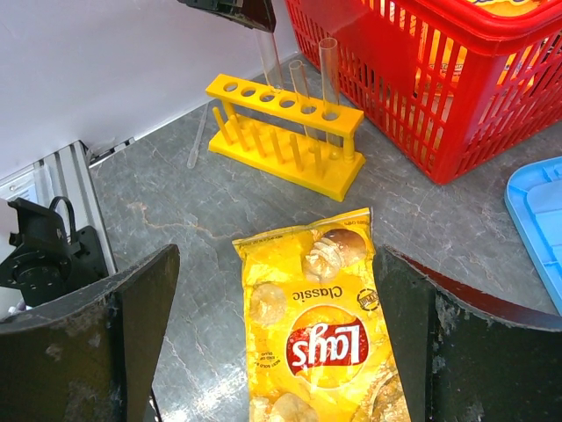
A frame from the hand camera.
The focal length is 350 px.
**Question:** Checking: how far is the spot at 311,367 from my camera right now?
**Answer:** 34.7 cm

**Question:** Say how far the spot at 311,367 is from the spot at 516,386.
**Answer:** 31.1 cm

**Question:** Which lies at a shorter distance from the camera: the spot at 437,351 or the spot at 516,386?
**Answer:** The spot at 516,386

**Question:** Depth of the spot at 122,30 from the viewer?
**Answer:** 53.9 cm

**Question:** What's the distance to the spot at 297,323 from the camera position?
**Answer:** 36.5 cm

